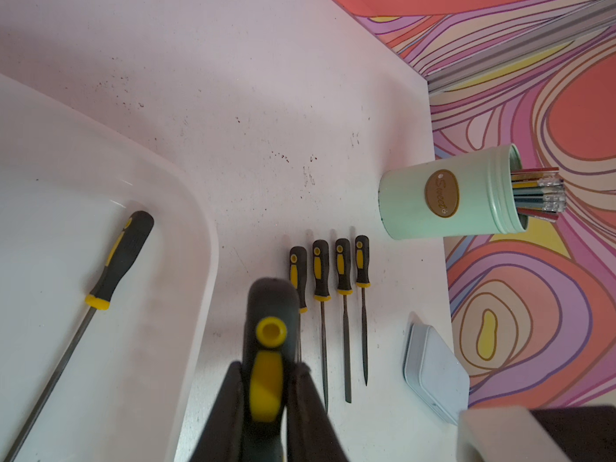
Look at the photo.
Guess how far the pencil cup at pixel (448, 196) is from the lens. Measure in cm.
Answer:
37.4
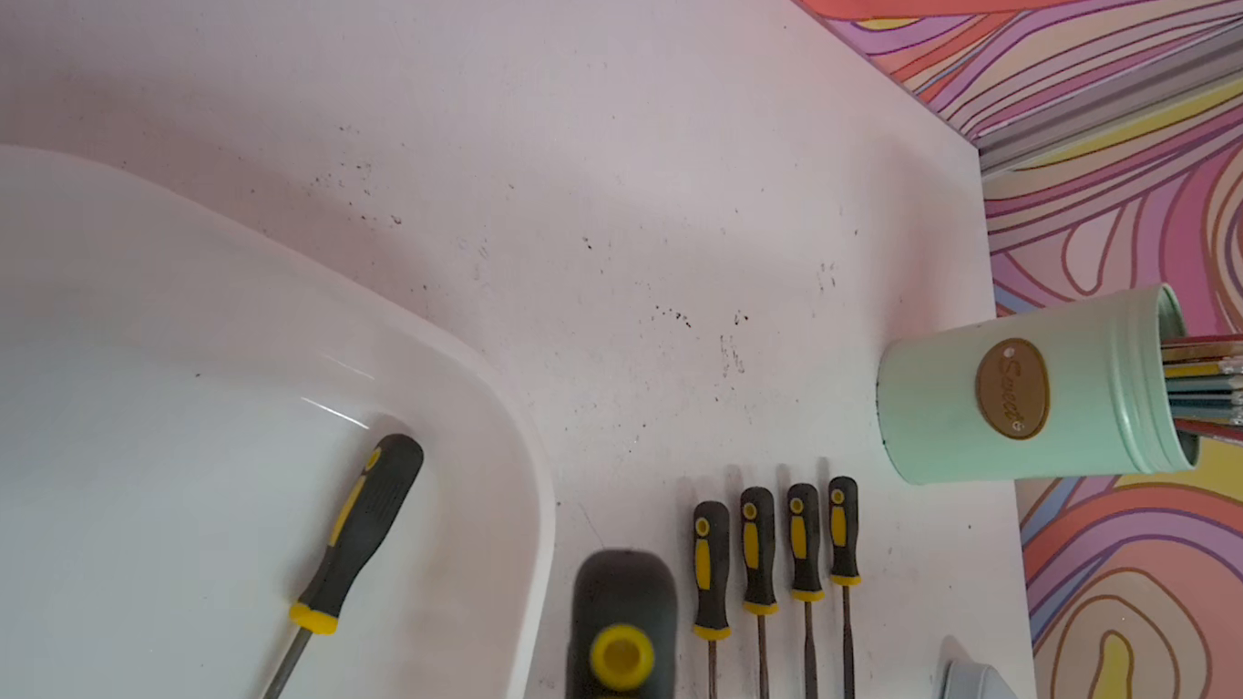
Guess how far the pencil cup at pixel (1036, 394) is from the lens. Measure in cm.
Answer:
36.5
